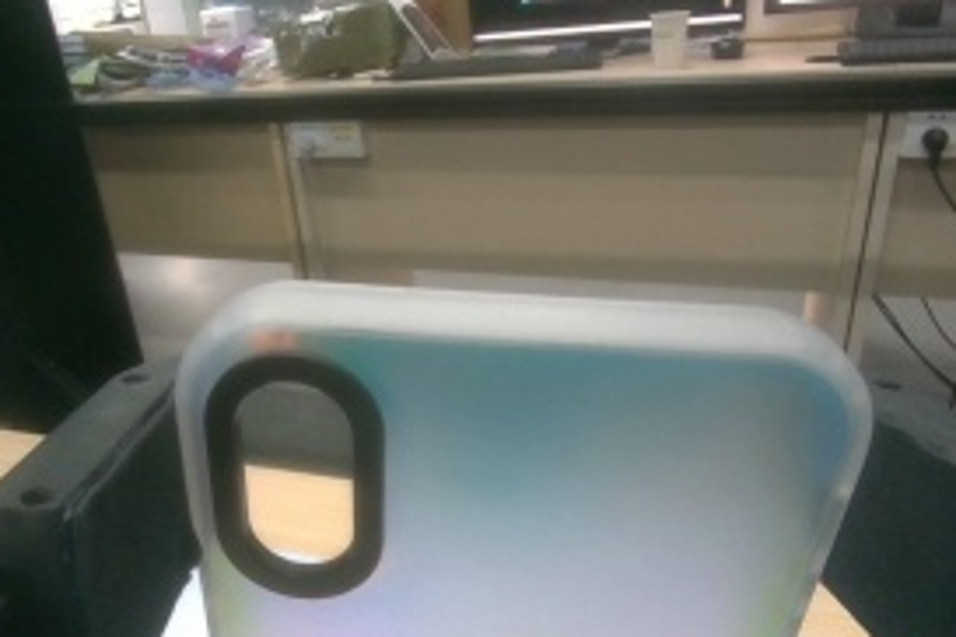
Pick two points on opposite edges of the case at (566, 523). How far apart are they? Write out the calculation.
Physical size ≈ 6.8 cm
Endpoints: (197, 523), (838, 523)
Size in the image = 838 - 197 = 641 px
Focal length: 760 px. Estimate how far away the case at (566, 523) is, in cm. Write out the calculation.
Depth = focal length · physical size / size in the image = 760 · 6.8 / 641 = 8.1 cm
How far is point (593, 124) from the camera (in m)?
1.523
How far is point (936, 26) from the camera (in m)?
1.576
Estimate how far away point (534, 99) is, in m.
1.031
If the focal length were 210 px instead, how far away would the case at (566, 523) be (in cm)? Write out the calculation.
Depth = focal length · physical size / size in the image = 210 · 6.8 / 641 = 2.2 cm
